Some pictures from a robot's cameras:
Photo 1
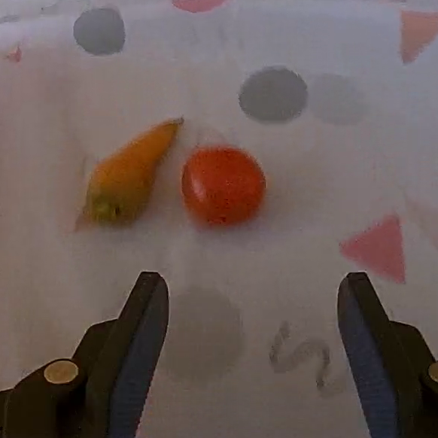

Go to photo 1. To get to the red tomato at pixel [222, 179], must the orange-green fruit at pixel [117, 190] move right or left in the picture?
Right
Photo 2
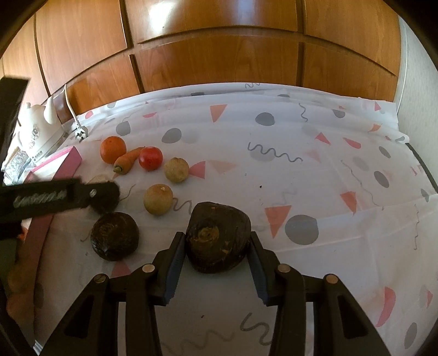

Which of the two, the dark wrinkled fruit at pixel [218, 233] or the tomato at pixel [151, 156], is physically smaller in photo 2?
The tomato
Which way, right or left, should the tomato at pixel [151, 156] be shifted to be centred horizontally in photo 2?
Right
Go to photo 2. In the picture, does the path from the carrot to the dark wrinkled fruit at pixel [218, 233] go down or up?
Down
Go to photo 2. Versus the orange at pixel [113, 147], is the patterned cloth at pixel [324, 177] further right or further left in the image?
Right
